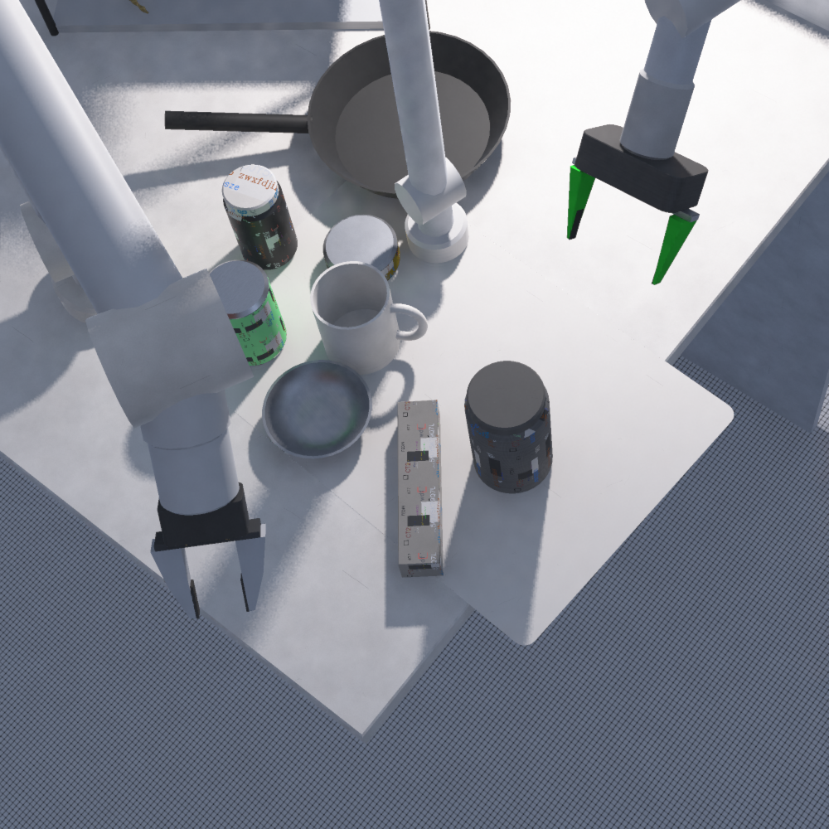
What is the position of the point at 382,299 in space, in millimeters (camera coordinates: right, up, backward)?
(-35, 126, -1653)

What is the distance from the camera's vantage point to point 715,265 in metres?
1.673

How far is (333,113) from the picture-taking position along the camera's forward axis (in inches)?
71.35

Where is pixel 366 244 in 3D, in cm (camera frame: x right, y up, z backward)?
(-5.5, 19.1, -169.4)

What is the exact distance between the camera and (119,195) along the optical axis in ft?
3.852

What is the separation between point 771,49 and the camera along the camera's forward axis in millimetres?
1802

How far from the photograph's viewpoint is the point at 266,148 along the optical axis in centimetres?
181.6

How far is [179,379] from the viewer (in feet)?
3.723

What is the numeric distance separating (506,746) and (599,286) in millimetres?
998

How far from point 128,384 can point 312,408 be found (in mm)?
524

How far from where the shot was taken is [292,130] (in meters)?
1.775

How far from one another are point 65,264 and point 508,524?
1.803 ft

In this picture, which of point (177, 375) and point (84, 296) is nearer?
point (177, 375)

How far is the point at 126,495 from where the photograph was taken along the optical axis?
162.0 cm

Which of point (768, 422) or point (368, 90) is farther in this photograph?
point (768, 422)

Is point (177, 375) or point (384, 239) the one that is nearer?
point (177, 375)

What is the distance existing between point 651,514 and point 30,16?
4.222 feet

